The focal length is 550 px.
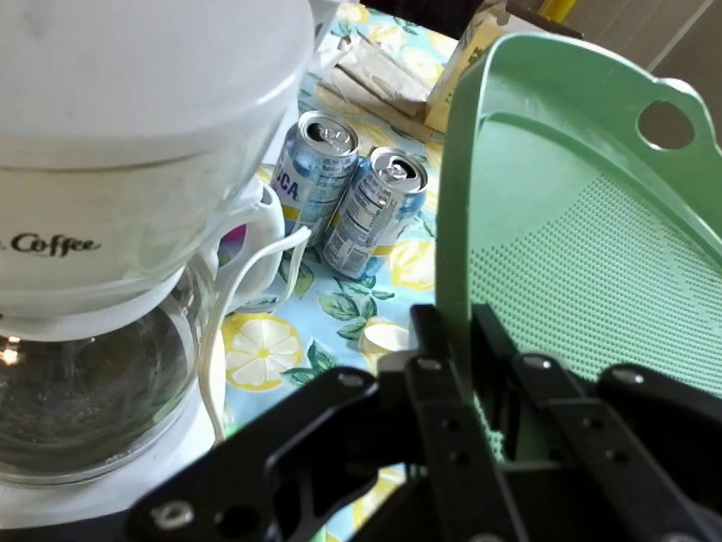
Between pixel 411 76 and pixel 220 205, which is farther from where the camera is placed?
pixel 411 76

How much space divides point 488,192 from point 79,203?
14.5 centimetres

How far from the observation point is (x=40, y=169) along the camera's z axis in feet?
0.382

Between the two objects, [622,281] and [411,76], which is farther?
[411,76]

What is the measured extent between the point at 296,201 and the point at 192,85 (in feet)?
1.139

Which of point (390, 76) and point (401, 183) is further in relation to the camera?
point (390, 76)

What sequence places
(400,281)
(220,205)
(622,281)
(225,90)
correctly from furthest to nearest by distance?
(400,281) > (622,281) > (220,205) > (225,90)

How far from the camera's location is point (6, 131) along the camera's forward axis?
0.355ft

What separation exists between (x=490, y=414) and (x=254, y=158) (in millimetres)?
100

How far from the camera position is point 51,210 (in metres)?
0.129

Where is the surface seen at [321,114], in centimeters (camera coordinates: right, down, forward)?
(-3.5, -13.6, 48.1)

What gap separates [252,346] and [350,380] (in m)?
0.331

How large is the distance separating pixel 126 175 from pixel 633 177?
23.1 centimetres

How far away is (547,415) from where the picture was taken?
4.07 inches

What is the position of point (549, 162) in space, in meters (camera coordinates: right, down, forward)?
(0.081, -0.047, 0.239)

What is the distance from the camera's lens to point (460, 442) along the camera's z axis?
0.306ft

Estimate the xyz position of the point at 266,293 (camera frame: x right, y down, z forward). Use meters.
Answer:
(-0.081, 0.019, 0.473)

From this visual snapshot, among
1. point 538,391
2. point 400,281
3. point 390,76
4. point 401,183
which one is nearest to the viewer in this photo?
point 538,391

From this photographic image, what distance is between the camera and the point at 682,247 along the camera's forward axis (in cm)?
26.6

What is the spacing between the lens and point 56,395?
275 millimetres

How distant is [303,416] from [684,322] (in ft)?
0.681

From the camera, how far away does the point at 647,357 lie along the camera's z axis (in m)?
0.229

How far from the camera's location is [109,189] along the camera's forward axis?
0.129m
